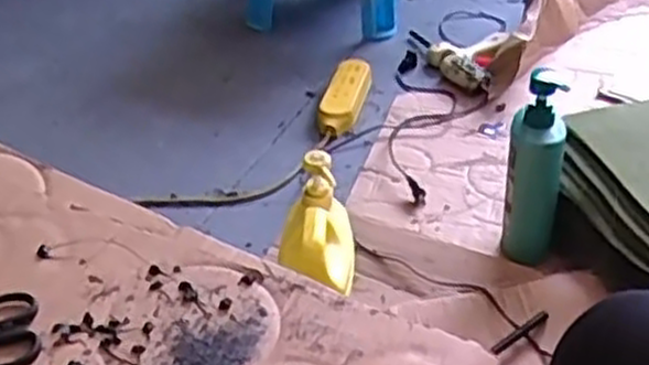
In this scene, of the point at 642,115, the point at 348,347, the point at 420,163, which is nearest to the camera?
the point at 348,347

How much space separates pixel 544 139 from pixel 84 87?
2.566 feet

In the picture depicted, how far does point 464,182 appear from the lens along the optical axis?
4.163ft

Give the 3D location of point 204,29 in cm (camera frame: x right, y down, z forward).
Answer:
(-22.0, -28.2, 164.1)

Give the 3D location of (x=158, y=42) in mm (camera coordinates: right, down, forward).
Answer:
(-295, -248, 1588)

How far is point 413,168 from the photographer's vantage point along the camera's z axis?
4.250ft

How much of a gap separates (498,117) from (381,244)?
0.383m

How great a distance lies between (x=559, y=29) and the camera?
157.0 centimetres

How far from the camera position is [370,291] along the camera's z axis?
1084 millimetres

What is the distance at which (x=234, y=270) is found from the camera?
63.1cm

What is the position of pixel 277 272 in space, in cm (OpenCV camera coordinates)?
(-3.4, 6.5, 63.1)

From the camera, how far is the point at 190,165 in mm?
1363

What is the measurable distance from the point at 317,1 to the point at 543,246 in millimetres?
768

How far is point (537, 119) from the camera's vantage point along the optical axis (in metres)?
1.033

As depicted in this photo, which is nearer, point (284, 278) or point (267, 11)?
point (284, 278)

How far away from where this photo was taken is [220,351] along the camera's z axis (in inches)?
22.53

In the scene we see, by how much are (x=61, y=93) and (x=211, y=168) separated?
30.6cm

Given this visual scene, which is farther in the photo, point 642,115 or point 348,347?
point 642,115

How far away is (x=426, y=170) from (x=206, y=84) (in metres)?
0.441

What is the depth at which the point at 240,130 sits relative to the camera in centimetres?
139.1

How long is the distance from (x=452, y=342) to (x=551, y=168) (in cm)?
53.2

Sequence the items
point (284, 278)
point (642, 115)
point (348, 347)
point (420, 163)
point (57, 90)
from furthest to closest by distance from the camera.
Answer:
point (57, 90), point (420, 163), point (642, 115), point (284, 278), point (348, 347)

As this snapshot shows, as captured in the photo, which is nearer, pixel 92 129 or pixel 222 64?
pixel 92 129
